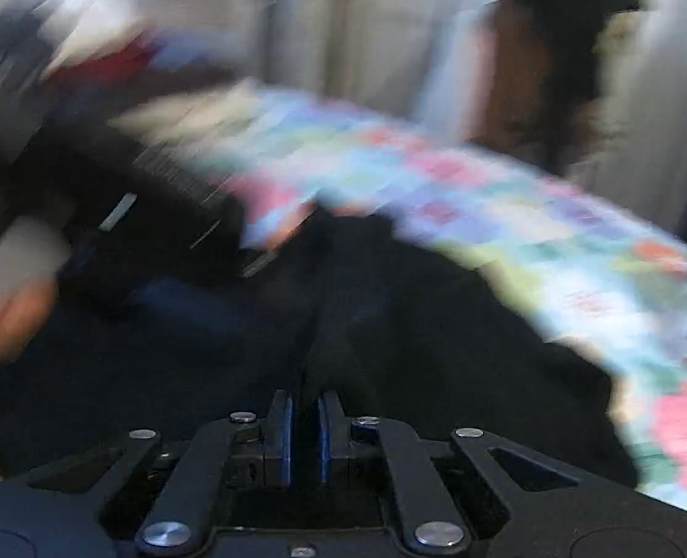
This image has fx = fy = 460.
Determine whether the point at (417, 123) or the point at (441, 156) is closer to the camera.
the point at (441, 156)

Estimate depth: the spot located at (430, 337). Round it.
33 centimetres

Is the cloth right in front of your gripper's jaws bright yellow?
No, the cloth in front of your jaws is black.

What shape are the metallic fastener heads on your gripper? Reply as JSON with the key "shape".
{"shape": "round"}

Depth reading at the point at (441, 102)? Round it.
119 centimetres

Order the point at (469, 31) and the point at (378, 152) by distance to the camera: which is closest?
the point at (378, 152)

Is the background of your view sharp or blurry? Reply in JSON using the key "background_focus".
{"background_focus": "blurry"}

